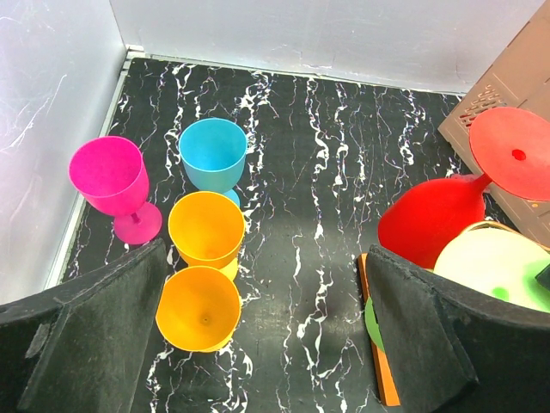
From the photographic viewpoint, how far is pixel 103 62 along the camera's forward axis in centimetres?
62.6

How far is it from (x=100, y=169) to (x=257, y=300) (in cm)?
28.0

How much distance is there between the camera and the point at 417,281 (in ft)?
0.32

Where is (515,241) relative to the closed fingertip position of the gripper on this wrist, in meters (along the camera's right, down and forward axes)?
(0.145, 0.000, 0.044)

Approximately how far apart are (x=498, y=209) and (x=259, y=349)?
1.643 feet

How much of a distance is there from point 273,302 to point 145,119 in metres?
0.40

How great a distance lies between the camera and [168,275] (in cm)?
50.1

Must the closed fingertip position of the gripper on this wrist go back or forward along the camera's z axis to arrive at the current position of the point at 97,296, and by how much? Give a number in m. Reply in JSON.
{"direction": "back", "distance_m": 0.059}

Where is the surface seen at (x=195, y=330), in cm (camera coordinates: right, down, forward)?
(-8.8, 14.7, 40.6)

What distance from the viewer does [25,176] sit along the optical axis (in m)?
0.44

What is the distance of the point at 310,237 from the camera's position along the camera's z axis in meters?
0.55

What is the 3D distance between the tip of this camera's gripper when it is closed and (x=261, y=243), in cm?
39.3

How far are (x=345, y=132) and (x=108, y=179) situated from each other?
0.44 meters

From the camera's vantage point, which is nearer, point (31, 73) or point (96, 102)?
point (31, 73)

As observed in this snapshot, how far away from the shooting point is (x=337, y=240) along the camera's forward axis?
556 millimetres

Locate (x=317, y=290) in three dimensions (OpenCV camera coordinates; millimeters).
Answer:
(75, 125, 516)

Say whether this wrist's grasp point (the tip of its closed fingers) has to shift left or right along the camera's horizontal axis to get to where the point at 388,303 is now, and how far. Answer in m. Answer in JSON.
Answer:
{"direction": "right", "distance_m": 0.045}

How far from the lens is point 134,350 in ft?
0.38

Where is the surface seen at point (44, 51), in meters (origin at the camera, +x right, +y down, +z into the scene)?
(-0.306, -0.215, 0.454)

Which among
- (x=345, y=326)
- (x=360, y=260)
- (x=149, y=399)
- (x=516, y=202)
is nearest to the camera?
(x=149, y=399)

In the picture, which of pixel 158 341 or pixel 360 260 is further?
pixel 360 260

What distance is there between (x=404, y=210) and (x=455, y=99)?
546 millimetres

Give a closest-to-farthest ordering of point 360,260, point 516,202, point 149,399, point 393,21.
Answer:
1. point 149,399
2. point 360,260
3. point 516,202
4. point 393,21

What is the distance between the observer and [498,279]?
18.6 centimetres

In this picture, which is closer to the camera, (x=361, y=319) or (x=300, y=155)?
(x=361, y=319)

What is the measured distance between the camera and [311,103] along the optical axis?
684 millimetres

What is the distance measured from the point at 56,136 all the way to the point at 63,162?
0.147ft
